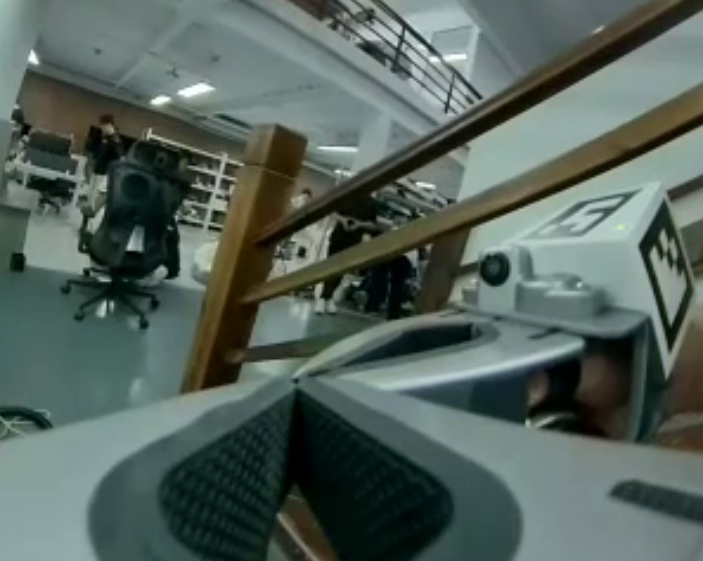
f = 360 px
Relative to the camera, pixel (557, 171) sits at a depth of 0.57 m.
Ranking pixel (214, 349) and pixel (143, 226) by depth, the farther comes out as pixel (143, 226).
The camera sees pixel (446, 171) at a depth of 5.29 m.
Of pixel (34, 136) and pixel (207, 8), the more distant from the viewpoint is pixel (34, 136).
